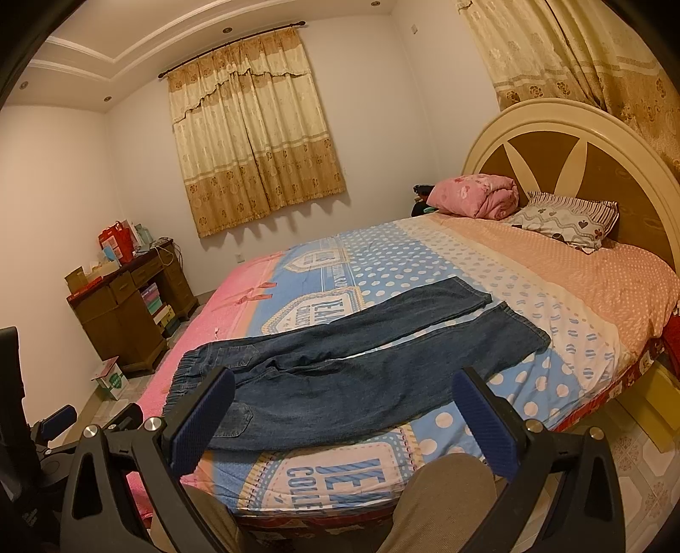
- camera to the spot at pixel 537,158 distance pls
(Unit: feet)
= 3.3
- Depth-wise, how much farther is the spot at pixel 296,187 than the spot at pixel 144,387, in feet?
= 2.8
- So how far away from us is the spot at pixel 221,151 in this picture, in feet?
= 6.7
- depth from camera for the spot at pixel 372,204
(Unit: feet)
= 8.1
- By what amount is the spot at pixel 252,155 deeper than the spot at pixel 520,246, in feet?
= 3.9
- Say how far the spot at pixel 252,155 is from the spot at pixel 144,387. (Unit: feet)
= 7.1
